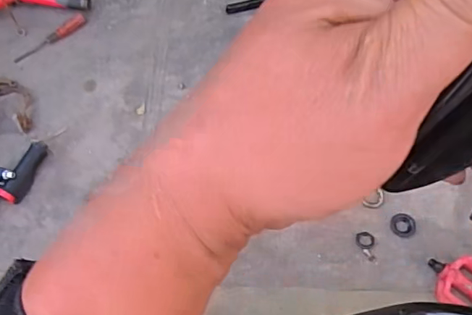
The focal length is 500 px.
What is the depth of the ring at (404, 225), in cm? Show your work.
Edge pixels: (389, 225), (415, 225)
Physical size ≈ 3.9 cm
Size in the image = 415 − 389 = 26 px
Distance from the camera = focal length × physical size / size in the image = 500 × 3.9 / 26 = 75.0 cm
